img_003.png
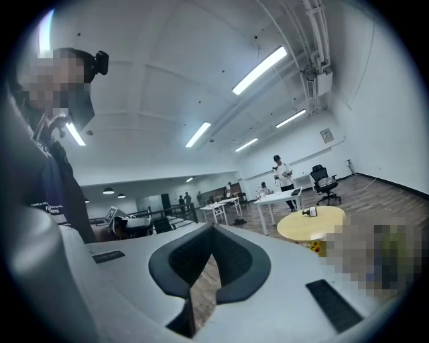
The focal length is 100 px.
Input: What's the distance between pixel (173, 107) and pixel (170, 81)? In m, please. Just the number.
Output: 0.86
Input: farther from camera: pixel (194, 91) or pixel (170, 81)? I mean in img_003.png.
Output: pixel (194, 91)
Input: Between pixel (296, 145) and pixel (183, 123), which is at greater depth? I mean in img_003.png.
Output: pixel (296, 145)
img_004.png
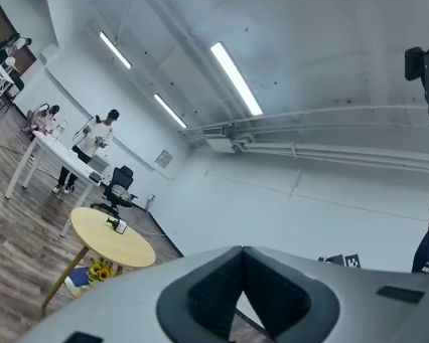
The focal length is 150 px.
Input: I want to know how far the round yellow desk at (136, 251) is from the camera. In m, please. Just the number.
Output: 0.94
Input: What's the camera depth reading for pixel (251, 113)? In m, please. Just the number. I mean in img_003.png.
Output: 3.59
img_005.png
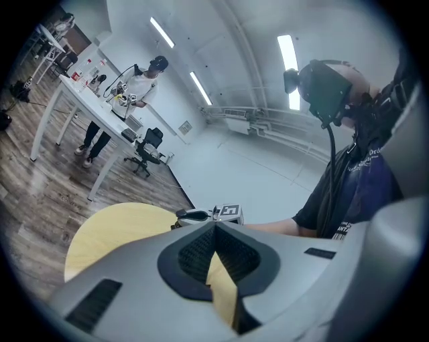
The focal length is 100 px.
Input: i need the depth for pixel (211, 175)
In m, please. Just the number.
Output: 3.38
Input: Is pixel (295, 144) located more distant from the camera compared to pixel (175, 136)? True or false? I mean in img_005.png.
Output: False.
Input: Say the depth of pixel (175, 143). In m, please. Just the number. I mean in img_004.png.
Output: 6.20
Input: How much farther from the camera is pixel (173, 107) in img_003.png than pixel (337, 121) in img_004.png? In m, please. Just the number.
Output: 0.57
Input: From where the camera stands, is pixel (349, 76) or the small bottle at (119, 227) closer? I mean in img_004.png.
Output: small bottle at (119, 227)
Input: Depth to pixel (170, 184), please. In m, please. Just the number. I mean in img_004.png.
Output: 6.00
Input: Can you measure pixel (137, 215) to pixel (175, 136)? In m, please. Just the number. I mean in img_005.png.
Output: 4.98
